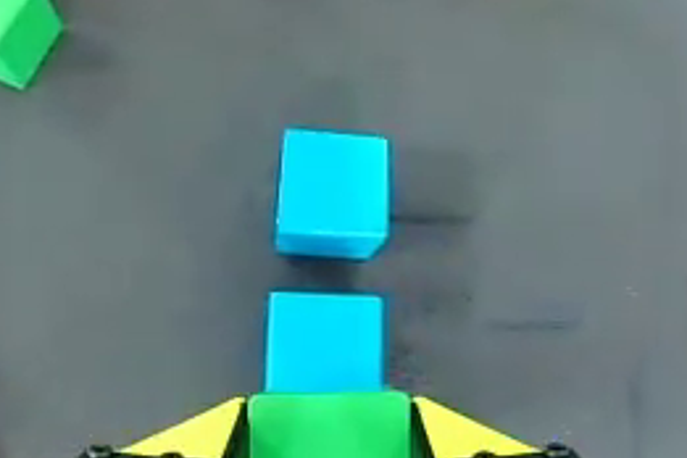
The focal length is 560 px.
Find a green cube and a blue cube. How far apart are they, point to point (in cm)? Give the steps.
Green cube: at (327, 454), depth ≈ 9.4 cm
Blue cube: at (335, 172), depth ≈ 15.4 cm
Offset in the image plane ≈ 5.4 cm
Depth offset = 15.4 − 9.4 = 6.0 cm
Distance = √(offset in the image plane² + depth offset²) = √(5.4² + 6.0²) = 8.1 cm
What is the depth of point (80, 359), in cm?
15.6
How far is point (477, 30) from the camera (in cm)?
21.1
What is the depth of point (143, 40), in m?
0.190
